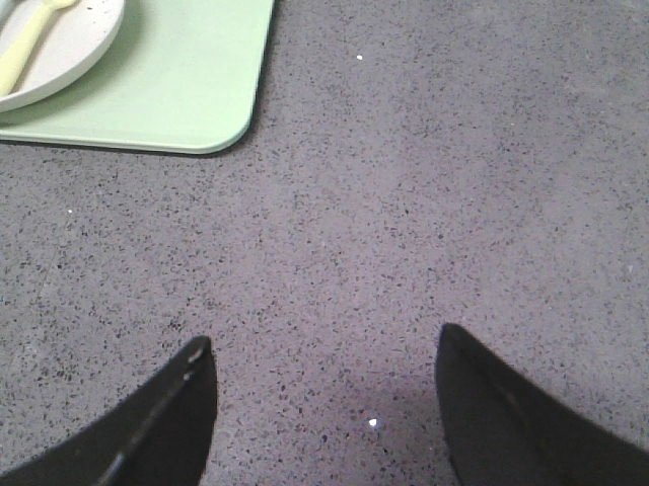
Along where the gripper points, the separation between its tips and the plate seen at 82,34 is 329 mm.
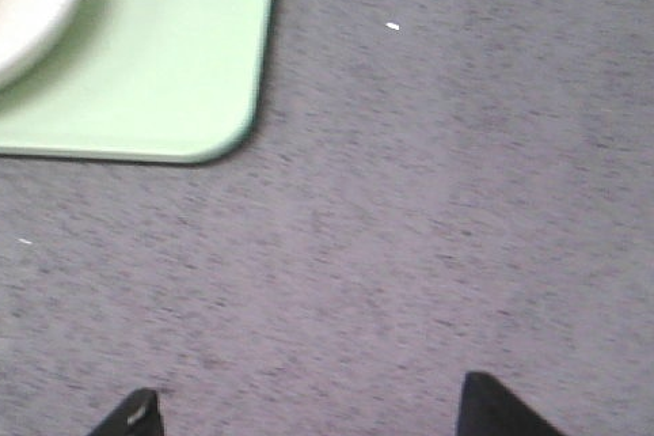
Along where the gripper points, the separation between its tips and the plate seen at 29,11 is 337 mm.
